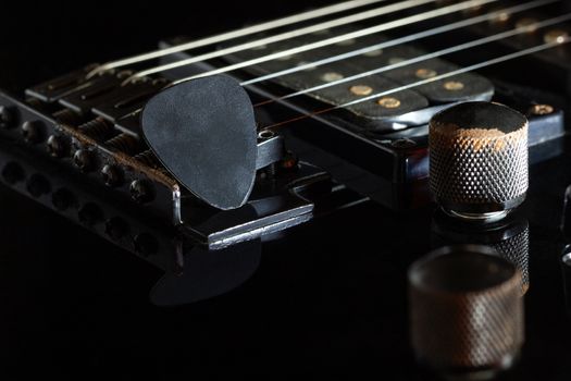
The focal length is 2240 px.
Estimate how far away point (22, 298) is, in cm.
43.4
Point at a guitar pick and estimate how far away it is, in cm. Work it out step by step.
Location: (206, 138)
Endpoints: (177, 84), (241, 205)
Apparent span = √((241 - 177)² + (205 - 84)²) = 137 px
True span ≈ 2.8 cm
Distance = focal length × true span / apparent span = 2240 × 2.8 / 137 = 45.8 cm
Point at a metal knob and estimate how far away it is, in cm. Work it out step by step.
Location: (479, 160)
Endpoints: (478, 102), (480, 220)
Apparent span = √((480 - 478)² + (220 - 102)²) = 118 px
True span ≈ 2.4 cm
Distance = focal length × true span / apparent span = 2240 × 2.4 / 118 = 45.6 cm
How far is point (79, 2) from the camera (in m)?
0.627
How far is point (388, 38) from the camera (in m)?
0.548
